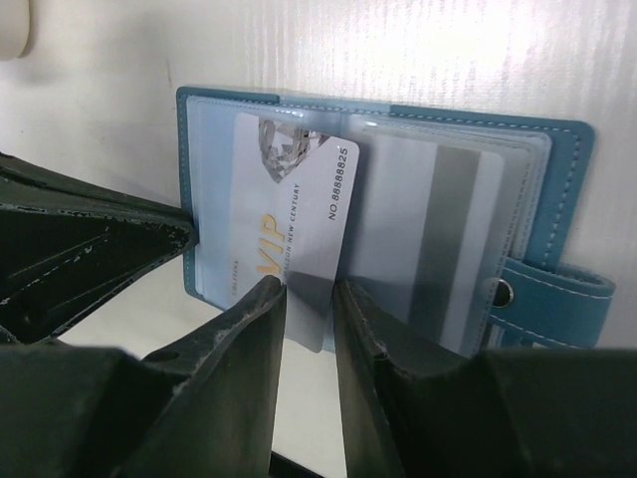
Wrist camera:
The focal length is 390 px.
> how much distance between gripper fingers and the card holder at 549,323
8.0cm
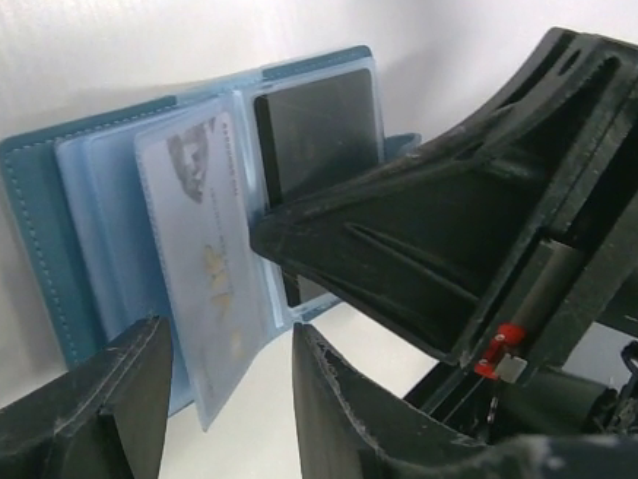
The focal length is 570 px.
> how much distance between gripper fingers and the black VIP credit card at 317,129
9.8cm
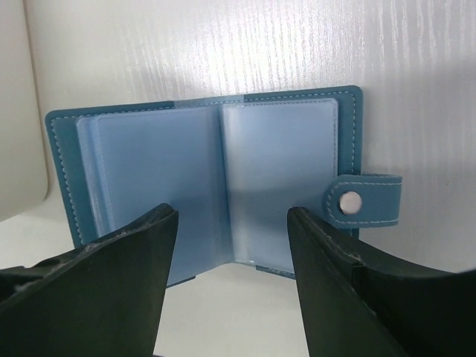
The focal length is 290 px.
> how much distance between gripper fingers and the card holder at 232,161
2.7cm
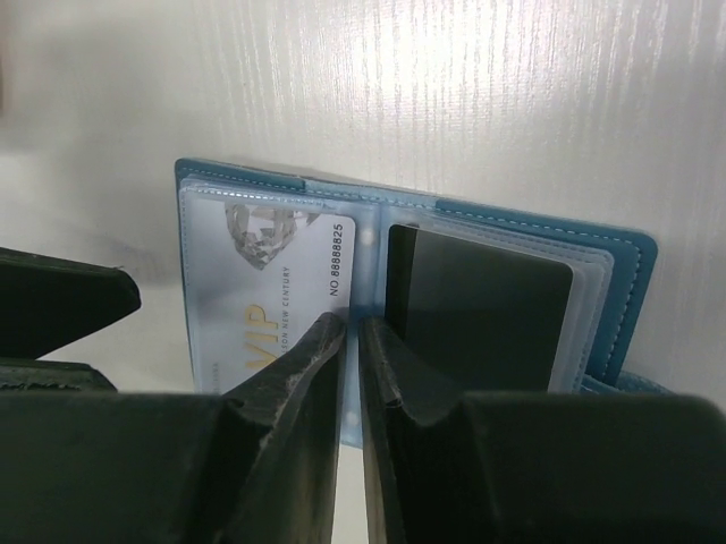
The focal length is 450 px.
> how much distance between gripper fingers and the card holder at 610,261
7.9cm
